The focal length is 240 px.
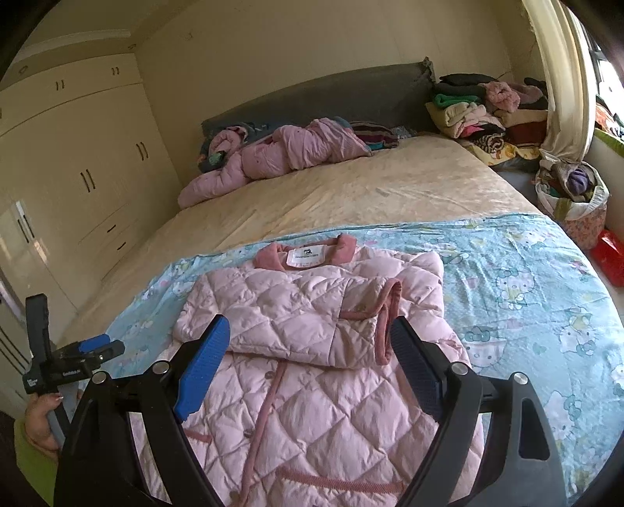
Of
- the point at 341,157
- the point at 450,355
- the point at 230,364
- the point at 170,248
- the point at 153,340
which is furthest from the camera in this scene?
the point at 341,157

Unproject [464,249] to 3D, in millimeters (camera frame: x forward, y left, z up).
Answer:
(444, -336, 17)

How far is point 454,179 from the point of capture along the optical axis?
730 mm

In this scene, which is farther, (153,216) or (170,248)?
(153,216)

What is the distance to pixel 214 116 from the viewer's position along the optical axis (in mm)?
1977

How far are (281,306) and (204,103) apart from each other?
2.507 metres

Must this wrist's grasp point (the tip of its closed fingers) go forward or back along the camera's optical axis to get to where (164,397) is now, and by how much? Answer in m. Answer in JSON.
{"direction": "back", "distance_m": 0.073}

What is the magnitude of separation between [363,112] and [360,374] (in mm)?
1846

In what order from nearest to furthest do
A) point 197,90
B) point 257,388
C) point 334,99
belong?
1. point 257,388
2. point 334,99
3. point 197,90

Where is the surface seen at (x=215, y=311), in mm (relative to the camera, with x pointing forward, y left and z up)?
(406, 173, -99)

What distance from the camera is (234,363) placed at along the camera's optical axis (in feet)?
1.119

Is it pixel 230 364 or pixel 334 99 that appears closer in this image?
pixel 230 364

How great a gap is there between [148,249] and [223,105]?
1.676 metres

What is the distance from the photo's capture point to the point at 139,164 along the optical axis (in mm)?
1932

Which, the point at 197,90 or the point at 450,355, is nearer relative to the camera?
the point at 450,355

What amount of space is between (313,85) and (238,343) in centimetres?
199.1

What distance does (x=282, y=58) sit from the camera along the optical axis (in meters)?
1.581

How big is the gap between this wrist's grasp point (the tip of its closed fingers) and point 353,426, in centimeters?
18.8

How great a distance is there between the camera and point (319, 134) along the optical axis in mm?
1221

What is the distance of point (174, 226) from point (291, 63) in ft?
5.565

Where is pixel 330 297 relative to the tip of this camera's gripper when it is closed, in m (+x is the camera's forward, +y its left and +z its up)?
(0.227, -0.030, -0.024)

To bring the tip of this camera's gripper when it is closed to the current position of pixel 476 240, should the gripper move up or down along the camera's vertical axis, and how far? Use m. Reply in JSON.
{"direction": "up", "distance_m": 0.074}

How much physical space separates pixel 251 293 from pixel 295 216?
45.4 cm

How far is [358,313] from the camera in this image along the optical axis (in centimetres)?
31.9

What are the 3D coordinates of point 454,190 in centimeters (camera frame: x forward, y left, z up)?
(66.5, -47.5, 21.8)

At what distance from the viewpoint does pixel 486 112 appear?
98.3cm

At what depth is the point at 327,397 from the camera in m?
0.261
